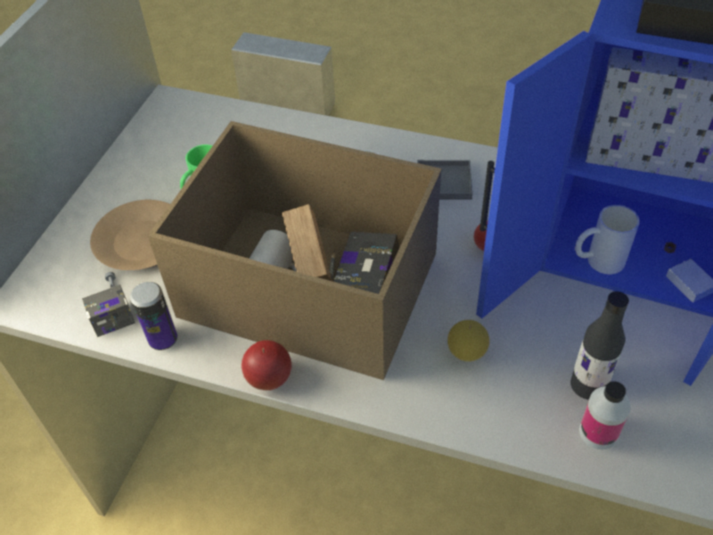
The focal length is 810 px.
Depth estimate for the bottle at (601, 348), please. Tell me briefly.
Close to 121 cm.
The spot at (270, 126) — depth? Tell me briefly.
I'd say 180 cm.
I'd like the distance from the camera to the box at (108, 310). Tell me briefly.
Maybe 140 cm.
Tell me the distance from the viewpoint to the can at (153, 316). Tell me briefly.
Depth: 134 cm.
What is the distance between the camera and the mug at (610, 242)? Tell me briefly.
About 141 cm.
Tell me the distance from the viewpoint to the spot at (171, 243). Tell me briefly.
Estimated at 128 cm.
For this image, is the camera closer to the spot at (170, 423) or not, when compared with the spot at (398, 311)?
nope
